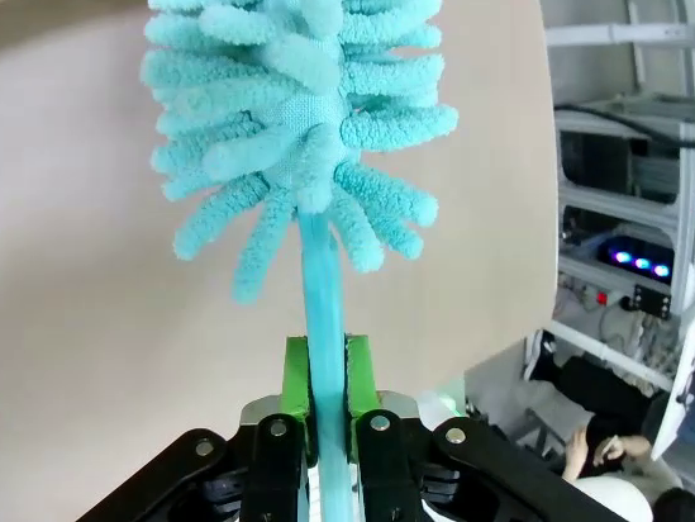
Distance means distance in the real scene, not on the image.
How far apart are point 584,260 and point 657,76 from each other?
54.36 inches

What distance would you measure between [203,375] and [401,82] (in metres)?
0.32

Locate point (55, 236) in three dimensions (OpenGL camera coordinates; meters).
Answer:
(-0.206, 0.017, -0.279)

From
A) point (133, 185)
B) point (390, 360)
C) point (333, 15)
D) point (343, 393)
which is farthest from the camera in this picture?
point (390, 360)

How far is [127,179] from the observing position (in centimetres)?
29.4

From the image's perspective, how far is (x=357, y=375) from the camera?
12.6 centimetres

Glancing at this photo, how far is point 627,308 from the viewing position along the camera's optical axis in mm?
2319

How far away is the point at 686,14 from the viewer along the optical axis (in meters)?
1.99

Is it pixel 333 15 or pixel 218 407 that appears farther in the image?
pixel 218 407

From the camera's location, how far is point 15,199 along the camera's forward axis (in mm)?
259

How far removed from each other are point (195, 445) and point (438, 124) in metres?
0.11

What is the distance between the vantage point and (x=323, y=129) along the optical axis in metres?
0.11

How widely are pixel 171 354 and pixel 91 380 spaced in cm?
7.1

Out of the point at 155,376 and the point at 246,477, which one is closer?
the point at 246,477

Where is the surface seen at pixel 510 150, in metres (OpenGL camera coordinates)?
(0.168, 0.113, -0.443)

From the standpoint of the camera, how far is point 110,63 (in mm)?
265

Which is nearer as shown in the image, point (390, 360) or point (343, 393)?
point (343, 393)

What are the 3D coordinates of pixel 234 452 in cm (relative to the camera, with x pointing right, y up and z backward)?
(-2.7, -4.6, -10.2)

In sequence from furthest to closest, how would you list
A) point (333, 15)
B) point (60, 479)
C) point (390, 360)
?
point (390, 360) > point (60, 479) > point (333, 15)

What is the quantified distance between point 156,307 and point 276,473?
0.27 metres

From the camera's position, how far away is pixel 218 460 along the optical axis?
96mm

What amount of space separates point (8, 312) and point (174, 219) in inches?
5.87

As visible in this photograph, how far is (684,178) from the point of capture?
1.05 metres
